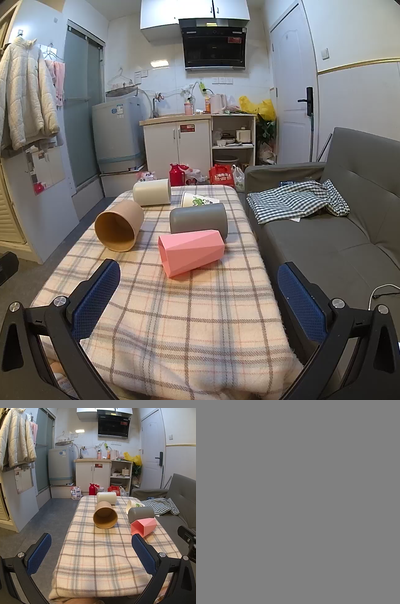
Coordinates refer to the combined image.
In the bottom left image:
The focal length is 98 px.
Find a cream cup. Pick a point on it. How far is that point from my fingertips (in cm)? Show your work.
Where the fingertips would meet: pixel (90, 531), depth ≈ 13.1 cm
Cream cup: pixel (106, 498), depth ≈ 51.0 cm
Ahead = object depth − fingertip depth = 51.0 − 13.1 = 37.9 cm
Right of the fingertips ≈ 8.2 cm
Down from the fingertips ≈ -7.9 cm
Total distance = √(ahead² + right² + down²) = √(37.9² + 8.2² + (-7.9)²) = 39.6 cm
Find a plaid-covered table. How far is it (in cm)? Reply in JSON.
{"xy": [95, 556], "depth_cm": 24.3}
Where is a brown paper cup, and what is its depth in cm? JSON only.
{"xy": [105, 514], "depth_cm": 42.3}
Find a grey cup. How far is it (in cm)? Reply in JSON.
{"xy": [141, 514], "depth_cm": 34.8}
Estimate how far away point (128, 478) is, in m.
1.981
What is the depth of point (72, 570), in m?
0.202
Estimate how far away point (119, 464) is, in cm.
200.5
